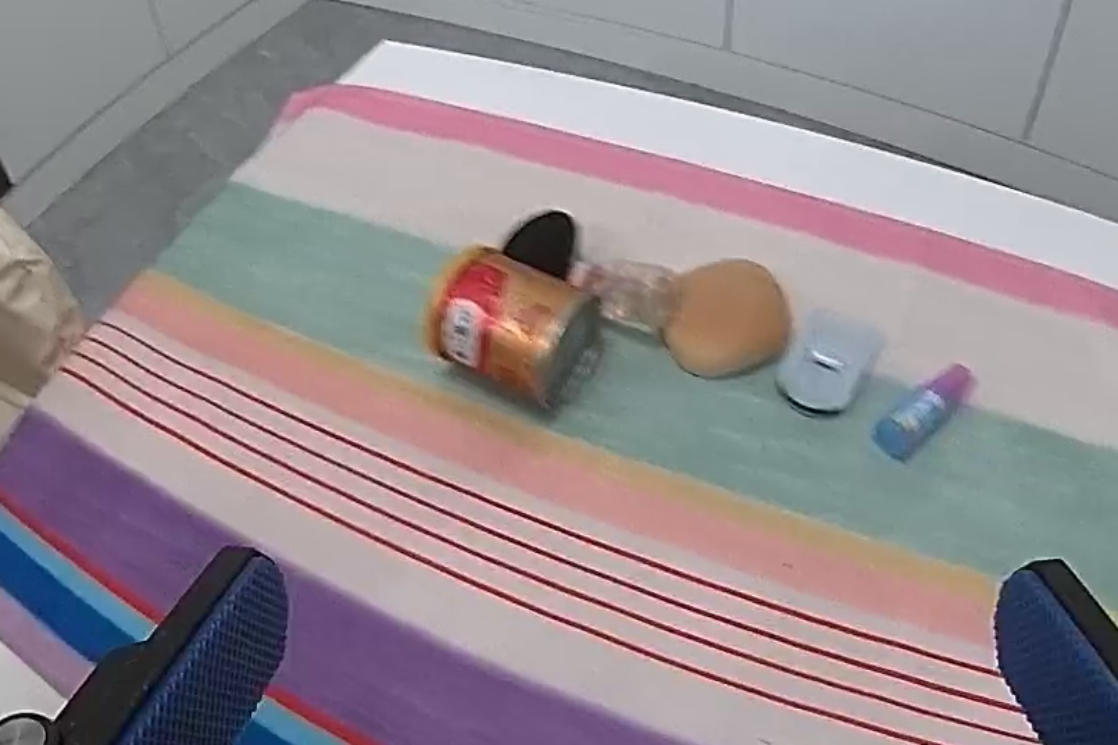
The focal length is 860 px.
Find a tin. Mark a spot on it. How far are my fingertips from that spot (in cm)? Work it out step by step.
Where the fingertips would meet: at (641, 547), depth ≈ 12.9 cm
Tin: at (515, 324), depth ≈ 35.6 cm
Forward = object depth − fingertip depth = 35.6 − 12.9 = 22.7 cm
Right of the fingertips ≈ -5.1 cm
Down from the fingertips ≈ -3.1 cm
Distance = √(forward² + right² + down²) = √(22.7² + (-5.1)² + (-3.1)²) = 23.5 cm
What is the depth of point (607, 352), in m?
0.409
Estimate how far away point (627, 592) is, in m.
0.329
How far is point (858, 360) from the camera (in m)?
0.392
